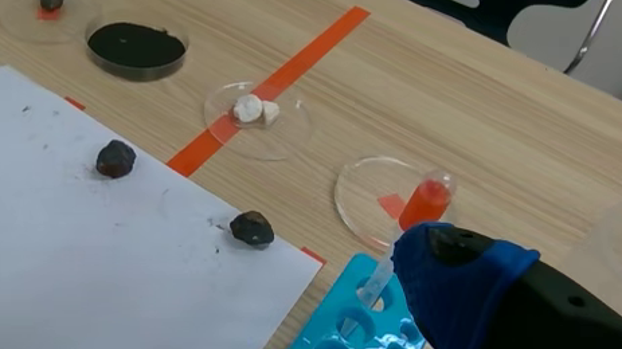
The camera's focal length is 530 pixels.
Q: Give me the width of the rock at x=116, y=159, please. Report lengths in cm. Leave out the unit.
A: 2.5
Q: Which is closest to the camera between the rock at x=116, y=159 and the white paper sheet at x=120, y=313?
A: white paper sheet
